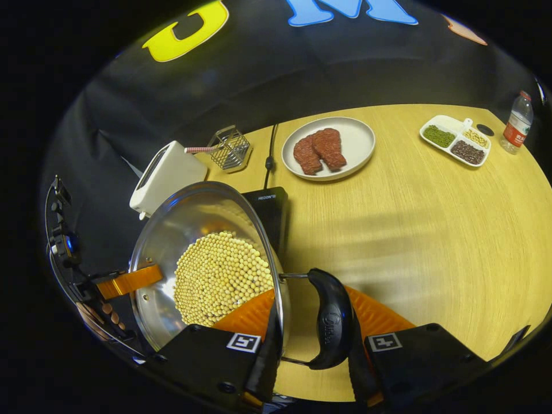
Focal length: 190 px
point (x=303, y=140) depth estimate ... 0.409 metres
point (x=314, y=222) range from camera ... 0.313 metres
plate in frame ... yes
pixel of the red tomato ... no red tomato in view
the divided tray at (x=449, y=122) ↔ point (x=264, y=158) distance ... 0.503 metres
